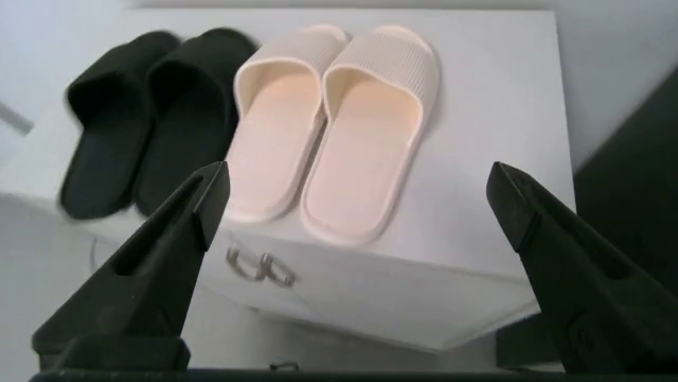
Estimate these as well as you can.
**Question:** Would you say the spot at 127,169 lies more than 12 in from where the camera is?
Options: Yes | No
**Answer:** Yes

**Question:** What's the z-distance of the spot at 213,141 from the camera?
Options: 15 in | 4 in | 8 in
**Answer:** 15 in

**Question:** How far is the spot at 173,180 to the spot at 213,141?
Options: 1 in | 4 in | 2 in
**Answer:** 2 in

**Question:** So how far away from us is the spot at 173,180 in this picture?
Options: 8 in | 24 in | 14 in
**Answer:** 14 in

